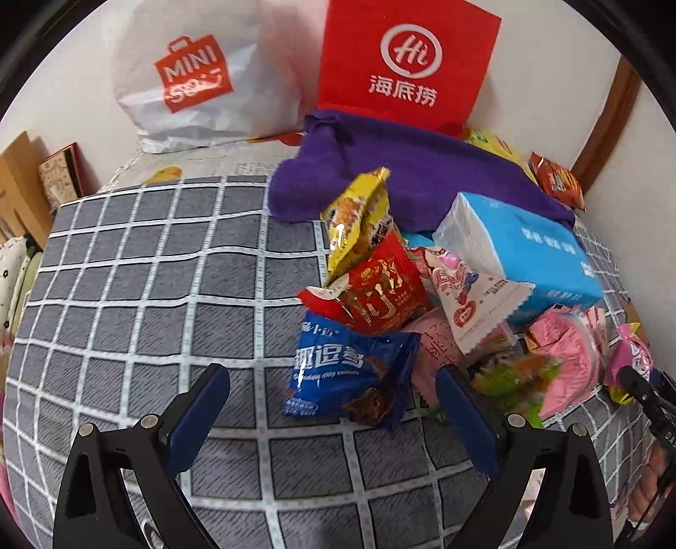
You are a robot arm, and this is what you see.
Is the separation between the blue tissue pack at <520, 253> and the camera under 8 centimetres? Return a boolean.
False

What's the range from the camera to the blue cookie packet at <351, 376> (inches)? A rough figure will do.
About 5 inches

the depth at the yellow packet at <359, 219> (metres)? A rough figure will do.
About 0.13 metres

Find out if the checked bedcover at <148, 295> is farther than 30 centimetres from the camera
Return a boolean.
False

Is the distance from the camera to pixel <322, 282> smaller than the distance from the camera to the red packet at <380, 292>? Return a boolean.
False

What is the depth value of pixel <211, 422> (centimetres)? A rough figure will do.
About 8 centimetres

